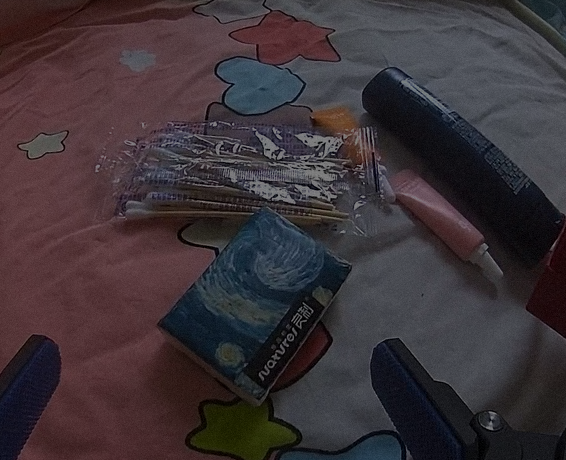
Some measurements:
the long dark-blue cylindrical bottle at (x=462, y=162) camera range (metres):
0.176
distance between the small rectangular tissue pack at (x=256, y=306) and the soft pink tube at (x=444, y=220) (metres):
0.102
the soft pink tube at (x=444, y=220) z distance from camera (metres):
0.172
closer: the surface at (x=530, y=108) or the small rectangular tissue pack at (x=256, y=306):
small rectangular tissue pack at (x=256, y=306)
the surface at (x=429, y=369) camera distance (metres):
0.142
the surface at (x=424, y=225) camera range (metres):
0.179
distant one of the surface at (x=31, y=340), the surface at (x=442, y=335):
surface at (x=442, y=335)
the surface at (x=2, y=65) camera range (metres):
0.245
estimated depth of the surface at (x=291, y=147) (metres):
0.195
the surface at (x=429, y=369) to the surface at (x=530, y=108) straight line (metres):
0.231
